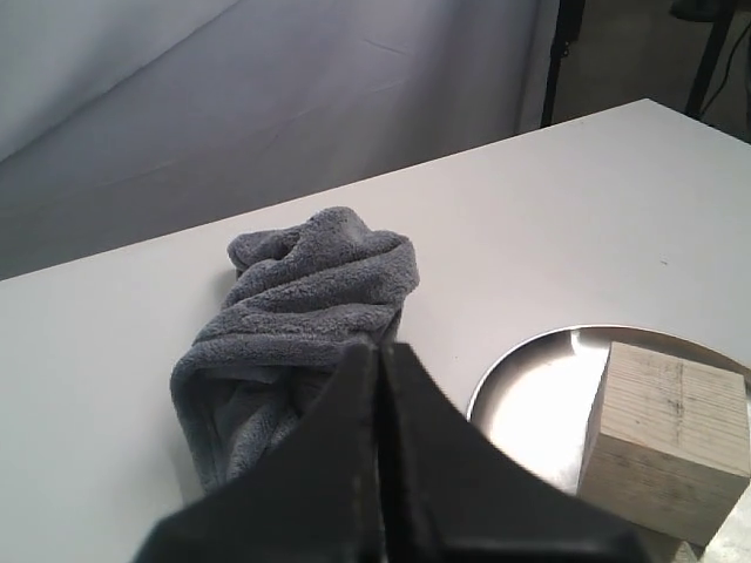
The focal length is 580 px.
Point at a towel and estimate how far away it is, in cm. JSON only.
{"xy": [322, 286], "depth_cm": 42.3}
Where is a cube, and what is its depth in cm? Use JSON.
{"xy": [665, 463], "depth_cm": 33.8}
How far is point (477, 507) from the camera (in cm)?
6.0
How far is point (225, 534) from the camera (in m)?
0.05
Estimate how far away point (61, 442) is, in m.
0.44
